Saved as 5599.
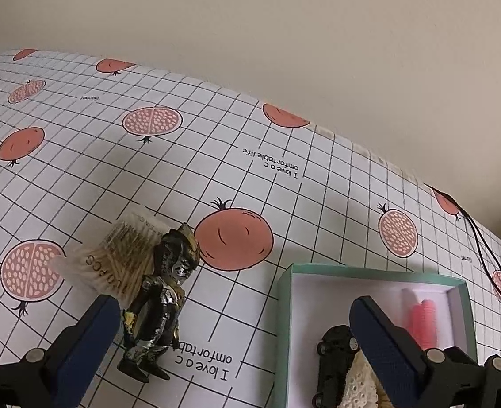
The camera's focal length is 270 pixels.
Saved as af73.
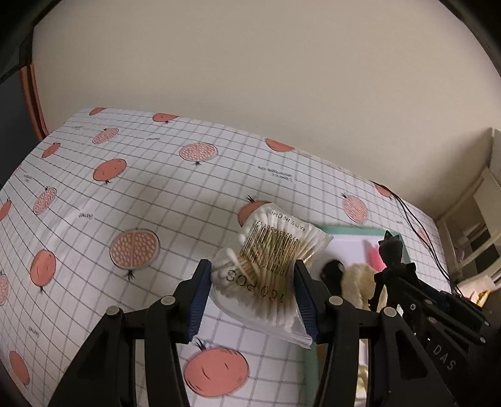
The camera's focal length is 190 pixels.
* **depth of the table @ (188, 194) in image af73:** 28 cm
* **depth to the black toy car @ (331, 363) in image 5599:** 17 cm
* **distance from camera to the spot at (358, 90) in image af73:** 31 cm
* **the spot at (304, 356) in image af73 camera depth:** 17 cm
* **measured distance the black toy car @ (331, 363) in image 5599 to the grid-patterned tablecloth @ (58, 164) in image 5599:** 32 cm
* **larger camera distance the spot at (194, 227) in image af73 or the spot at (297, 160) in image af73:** The spot at (297, 160) in image af73
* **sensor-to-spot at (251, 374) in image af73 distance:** 16 cm
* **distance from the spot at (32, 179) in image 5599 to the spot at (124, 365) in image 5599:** 22 cm
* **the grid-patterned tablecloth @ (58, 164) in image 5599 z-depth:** 24 cm
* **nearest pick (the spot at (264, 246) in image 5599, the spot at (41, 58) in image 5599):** The spot at (264, 246) in image 5599
